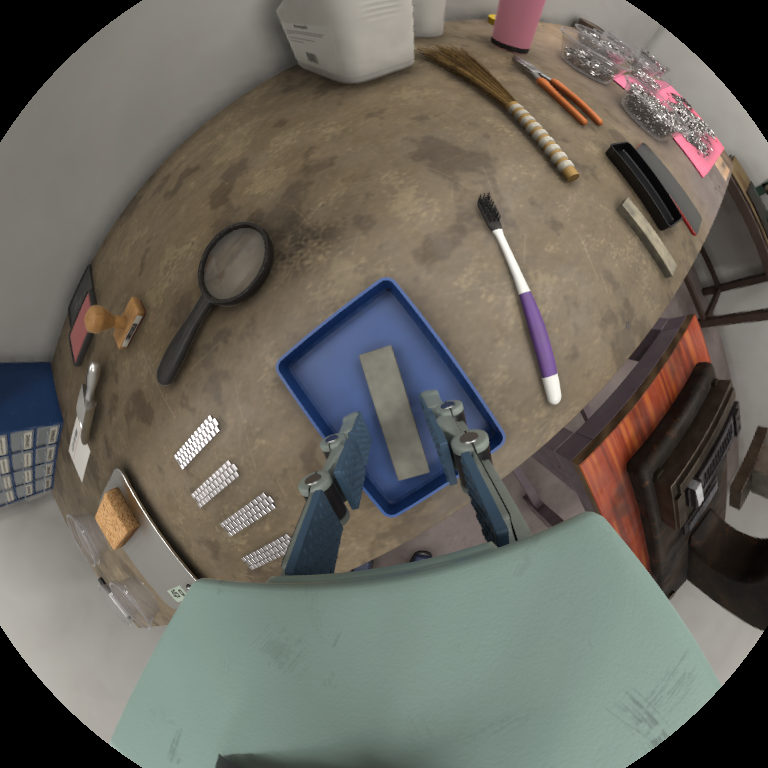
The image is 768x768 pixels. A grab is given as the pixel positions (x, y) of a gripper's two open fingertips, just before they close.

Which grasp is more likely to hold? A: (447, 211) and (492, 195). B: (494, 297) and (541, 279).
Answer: B

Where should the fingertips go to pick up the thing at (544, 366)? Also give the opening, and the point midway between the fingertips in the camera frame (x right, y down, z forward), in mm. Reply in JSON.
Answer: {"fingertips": [[505, 299], [538, 290]], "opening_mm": 33, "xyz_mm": [114, -73, 196]}

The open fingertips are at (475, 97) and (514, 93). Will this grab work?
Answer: Yes

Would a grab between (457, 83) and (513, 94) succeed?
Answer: Yes

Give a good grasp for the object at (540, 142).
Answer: [[486, 108], [526, 104]]

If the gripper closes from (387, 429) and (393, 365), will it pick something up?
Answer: No

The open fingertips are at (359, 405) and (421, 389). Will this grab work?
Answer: Yes

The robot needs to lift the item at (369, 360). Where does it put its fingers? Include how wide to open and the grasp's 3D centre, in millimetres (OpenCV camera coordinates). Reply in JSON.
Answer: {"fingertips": [[366, 422], [425, 404]], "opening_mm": 48, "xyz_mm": [9, 23, 209]}

